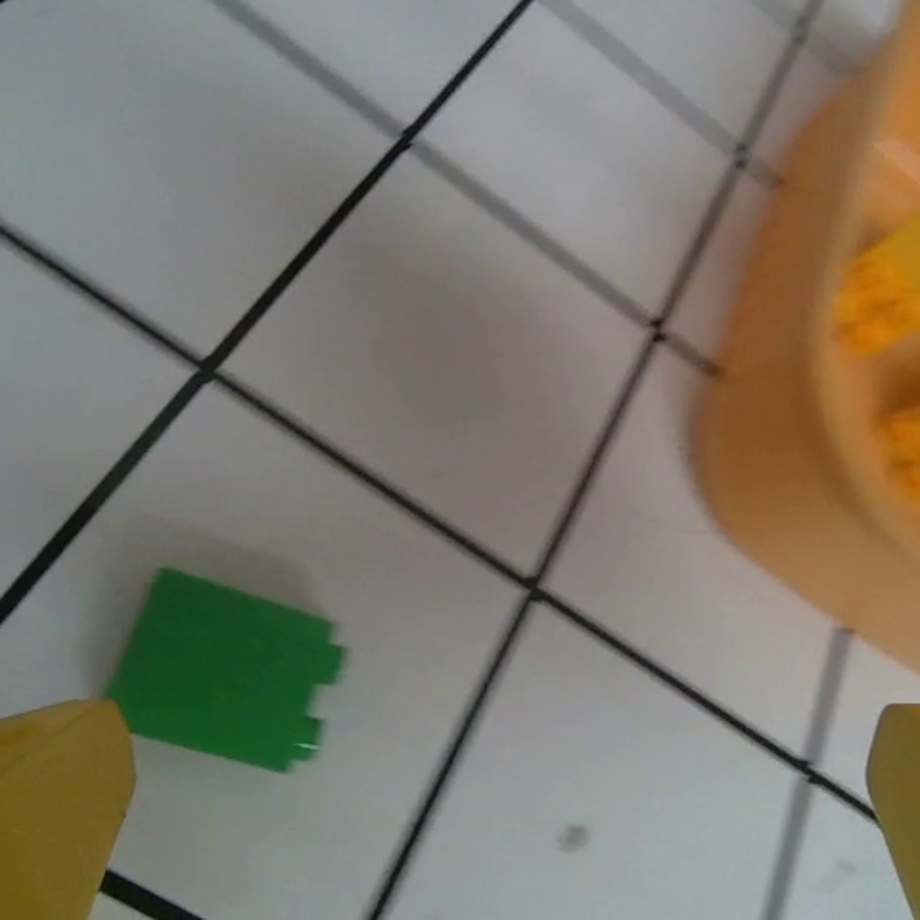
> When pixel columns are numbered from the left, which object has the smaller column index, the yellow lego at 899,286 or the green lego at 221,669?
the green lego
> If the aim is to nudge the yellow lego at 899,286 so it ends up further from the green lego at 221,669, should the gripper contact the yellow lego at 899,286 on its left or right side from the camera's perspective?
left
